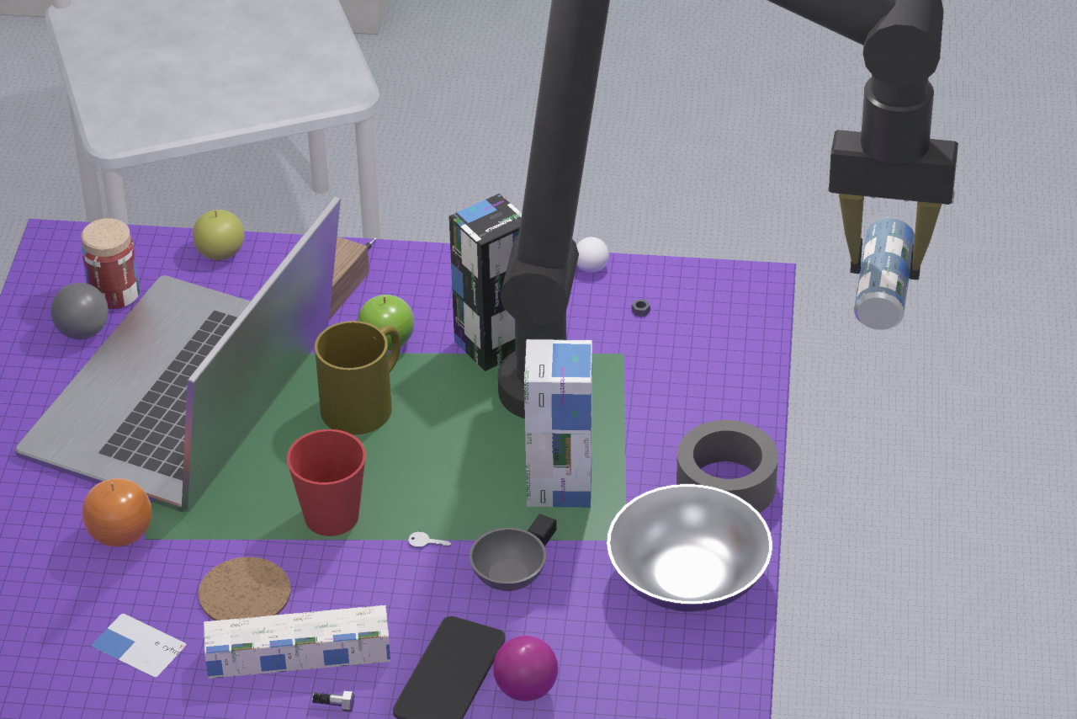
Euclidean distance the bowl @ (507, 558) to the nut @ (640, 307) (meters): 0.44
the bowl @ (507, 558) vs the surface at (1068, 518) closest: bowl @ (507, 558)
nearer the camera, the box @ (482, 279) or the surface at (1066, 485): box @ (482, 279)
